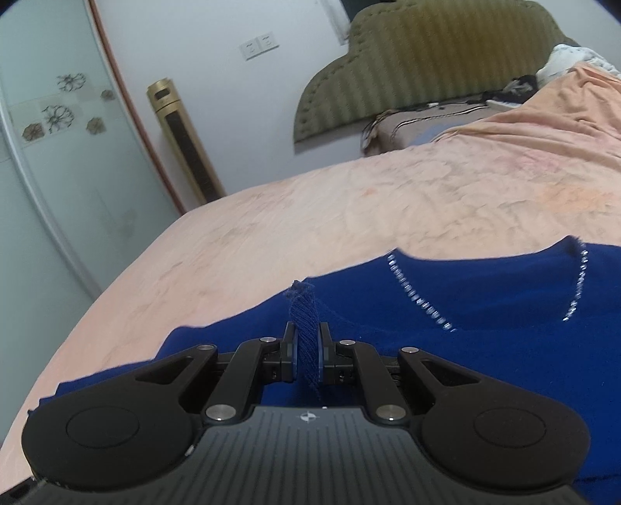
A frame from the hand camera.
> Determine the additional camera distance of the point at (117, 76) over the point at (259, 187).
Around 38.9 cm.
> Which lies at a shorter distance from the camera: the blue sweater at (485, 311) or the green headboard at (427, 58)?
The blue sweater.
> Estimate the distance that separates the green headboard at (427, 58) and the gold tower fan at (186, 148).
Around 118.7 cm.
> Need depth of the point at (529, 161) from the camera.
Around 33.1 cm.
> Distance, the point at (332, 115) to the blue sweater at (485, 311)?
Around 126.0 cm.
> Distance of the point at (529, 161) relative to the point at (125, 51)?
Around 180.1 cm.
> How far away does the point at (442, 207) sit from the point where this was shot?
Around 32.5 cm.
